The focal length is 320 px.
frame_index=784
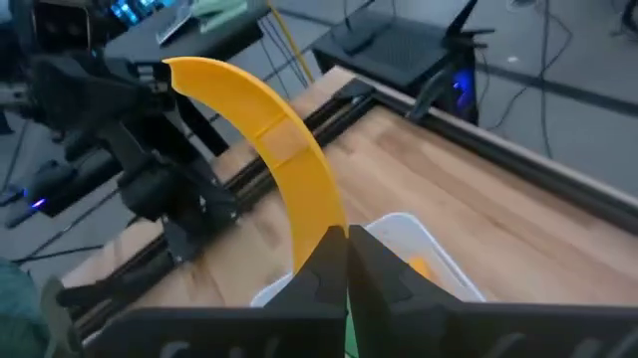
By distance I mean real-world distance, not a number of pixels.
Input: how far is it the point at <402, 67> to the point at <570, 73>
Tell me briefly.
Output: Roughly 1.10 m in a straight line.
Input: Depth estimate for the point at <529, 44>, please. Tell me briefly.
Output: Somewhere near 1.72 m.
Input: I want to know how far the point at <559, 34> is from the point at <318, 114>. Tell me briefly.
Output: Straight line: 1.77 m.
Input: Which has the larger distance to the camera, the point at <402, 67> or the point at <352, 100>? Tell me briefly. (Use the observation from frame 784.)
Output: That's the point at <402, 67>.
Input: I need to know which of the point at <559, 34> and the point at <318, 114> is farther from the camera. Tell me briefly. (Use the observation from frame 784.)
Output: The more distant is the point at <559, 34>.
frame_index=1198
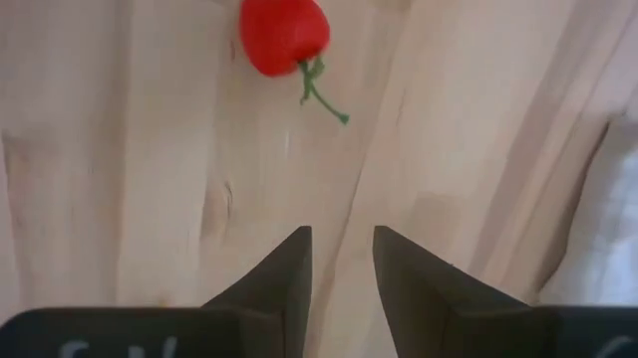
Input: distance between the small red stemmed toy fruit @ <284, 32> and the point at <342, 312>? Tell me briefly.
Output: Around 0.21 m, point to point.
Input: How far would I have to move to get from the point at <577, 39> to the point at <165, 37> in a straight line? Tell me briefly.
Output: roughly 0.25 m
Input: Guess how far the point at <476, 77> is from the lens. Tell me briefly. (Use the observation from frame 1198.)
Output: Its depth is about 0.20 m.
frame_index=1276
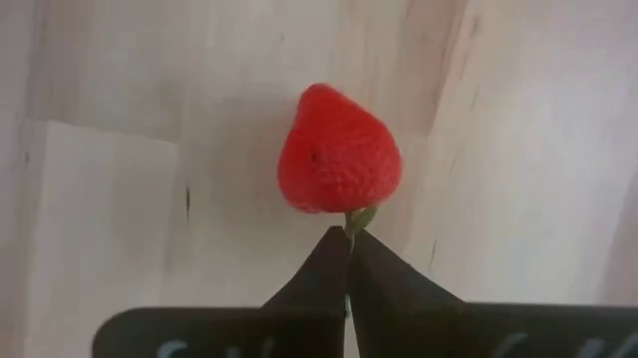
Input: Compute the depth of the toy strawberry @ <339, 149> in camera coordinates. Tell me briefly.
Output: The toy strawberry @ <339, 149> sits about 0.09 m away.
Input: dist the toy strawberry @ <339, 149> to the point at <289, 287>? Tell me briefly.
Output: Around 0.04 m.
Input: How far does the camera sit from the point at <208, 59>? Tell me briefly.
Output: Roughly 0.11 m.
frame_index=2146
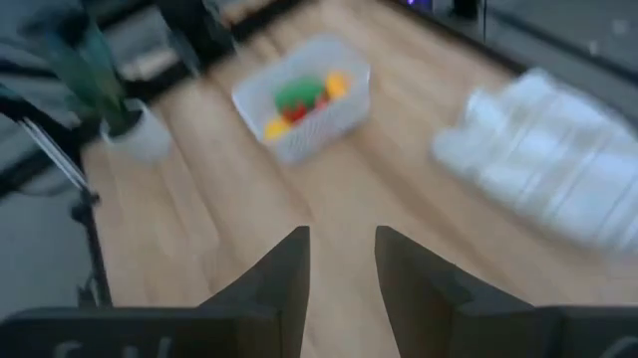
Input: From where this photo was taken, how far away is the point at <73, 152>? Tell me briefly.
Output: It's about 0.70 m away.
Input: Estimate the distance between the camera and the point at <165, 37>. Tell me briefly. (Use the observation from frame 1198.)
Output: About 0.15 m.
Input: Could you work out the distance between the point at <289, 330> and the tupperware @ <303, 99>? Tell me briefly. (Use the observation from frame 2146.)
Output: Close to 0.50 m.
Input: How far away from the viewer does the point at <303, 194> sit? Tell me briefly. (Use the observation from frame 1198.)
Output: That's 0.20 m.
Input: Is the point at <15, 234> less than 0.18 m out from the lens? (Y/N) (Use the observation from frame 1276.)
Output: Y
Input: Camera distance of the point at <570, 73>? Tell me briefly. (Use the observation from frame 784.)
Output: Depth: 1.48 m.
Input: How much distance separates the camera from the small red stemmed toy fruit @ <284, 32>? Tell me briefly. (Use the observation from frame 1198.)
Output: Roughly 0.14 m.
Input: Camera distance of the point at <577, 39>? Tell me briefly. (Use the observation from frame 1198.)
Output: Depth: 0.21 m.
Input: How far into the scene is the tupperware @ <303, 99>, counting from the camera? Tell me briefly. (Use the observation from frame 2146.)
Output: 0.54 m.
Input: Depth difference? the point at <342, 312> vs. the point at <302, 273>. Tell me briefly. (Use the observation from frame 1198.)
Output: The point at <342, 312> sits 0.18 m further back.
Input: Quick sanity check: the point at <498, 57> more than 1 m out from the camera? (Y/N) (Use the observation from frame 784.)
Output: Y
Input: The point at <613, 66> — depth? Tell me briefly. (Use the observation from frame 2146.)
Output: Roughly 1.42 m.
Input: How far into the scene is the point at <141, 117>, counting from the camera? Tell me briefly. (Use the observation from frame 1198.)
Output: It's 0.16 m away.
